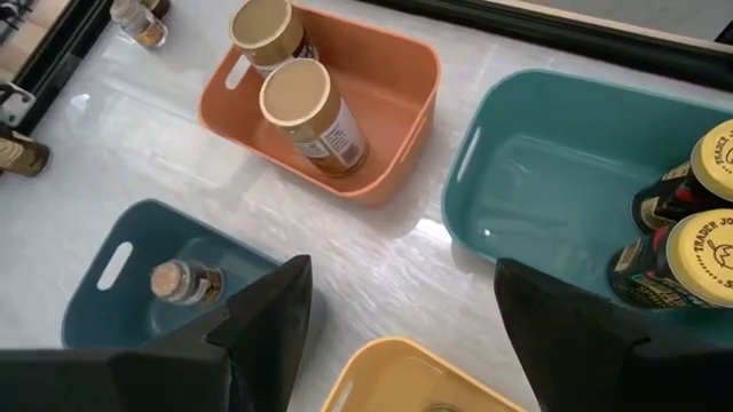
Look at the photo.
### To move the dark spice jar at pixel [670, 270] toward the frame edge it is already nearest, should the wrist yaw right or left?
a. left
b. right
a

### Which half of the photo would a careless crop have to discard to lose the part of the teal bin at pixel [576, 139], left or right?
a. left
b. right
b

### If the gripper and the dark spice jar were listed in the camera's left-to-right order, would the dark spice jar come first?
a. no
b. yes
a

